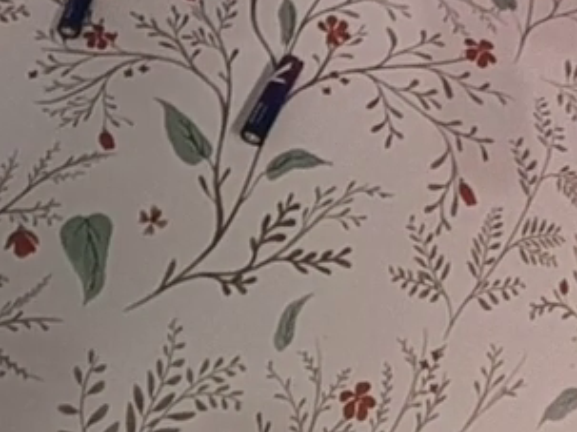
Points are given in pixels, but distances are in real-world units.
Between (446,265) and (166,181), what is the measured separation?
0.12 meters

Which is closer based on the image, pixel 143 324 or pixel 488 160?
pixel 143 324

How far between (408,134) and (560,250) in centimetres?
8.7

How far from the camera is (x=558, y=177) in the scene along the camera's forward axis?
0.964ft

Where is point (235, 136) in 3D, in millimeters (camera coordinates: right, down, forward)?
(-21, -32, 261)

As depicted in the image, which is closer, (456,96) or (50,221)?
(50,221)

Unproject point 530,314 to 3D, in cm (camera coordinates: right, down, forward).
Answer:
(10.4, 4.0, 26.4)

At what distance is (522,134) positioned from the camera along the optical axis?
297 mm

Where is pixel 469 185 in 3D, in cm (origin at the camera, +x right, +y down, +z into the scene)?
(8.0, -1.4, 27.9)

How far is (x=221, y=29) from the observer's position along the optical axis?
10.96 inches

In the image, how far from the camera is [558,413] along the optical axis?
9.91 inches

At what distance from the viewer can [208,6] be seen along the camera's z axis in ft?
0.92

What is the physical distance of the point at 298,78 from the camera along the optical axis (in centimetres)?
26.9

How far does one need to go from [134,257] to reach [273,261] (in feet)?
0.17

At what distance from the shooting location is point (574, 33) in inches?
13.15

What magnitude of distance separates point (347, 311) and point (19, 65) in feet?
0.55

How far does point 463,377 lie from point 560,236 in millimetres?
84

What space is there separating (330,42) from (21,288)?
0.560ft

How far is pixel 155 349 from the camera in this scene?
0.732ft

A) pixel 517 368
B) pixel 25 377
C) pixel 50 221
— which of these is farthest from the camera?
pixel 517 368

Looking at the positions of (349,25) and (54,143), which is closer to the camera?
(54,143)

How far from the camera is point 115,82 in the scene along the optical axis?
0.26m

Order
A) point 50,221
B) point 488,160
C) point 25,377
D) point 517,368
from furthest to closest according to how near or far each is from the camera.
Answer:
1. point 488,160
2. point 517,368
3. point 50,221
4. point 25,377
